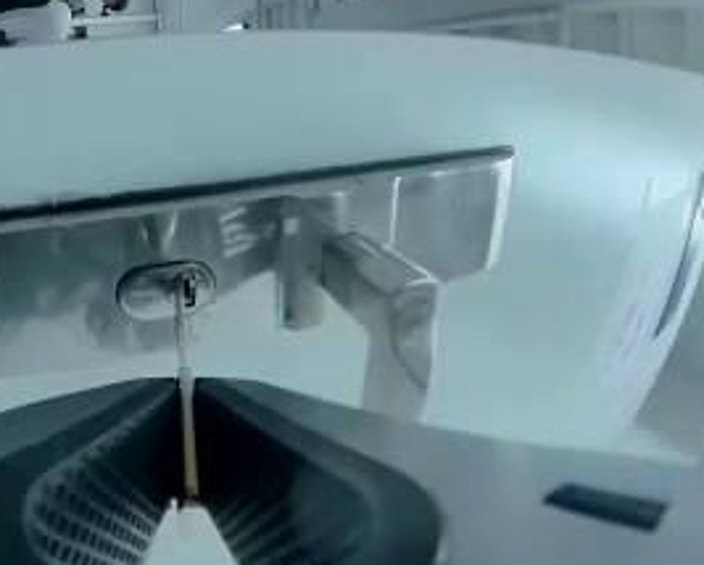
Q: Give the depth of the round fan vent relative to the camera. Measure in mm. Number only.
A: not visible
Q: Distance between the point at <112, 278> and the keyhole located at <185, 289> please
Measure in mm. Number only.
A: 31
Q: Measure the straight-line distance from the key located at <188, 431> to the point at <46, 331>. Measure in mm. Number only.
A: 83
